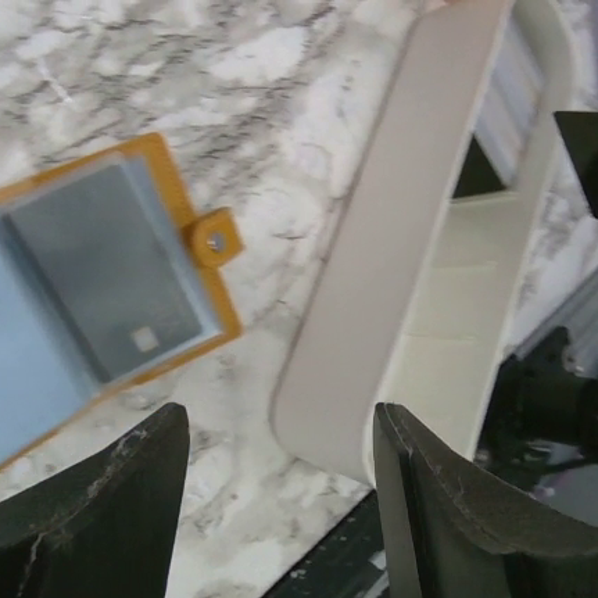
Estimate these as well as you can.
### Is the grey credit card at pixel column 104, row 253 on the gripper's right or left side?
Left

### left/right distance from the fingertips to the card holder at pixel column 39, row 297
Give it in mm.
Left: 109 mm

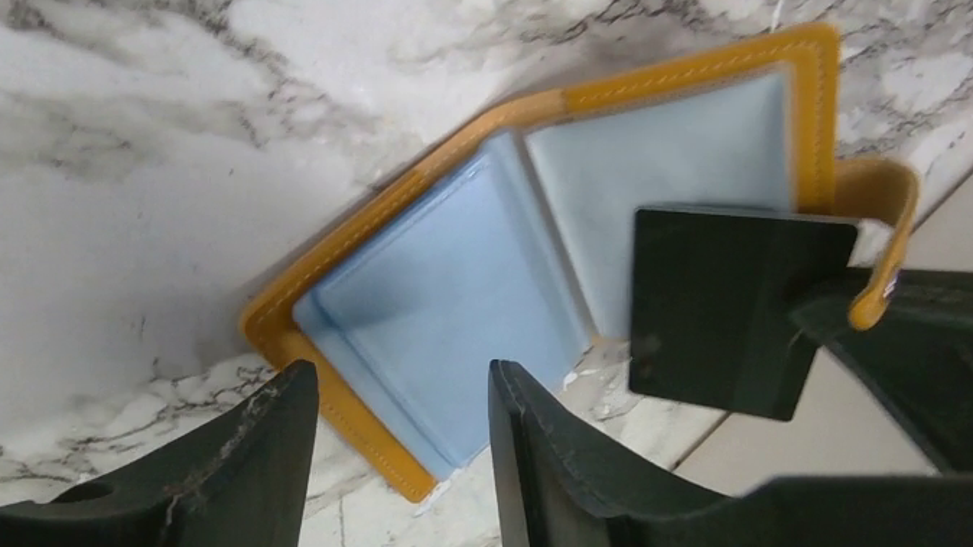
### Is the card holder at pixel column 708, row 124 on the gripper's right or left side?
Right

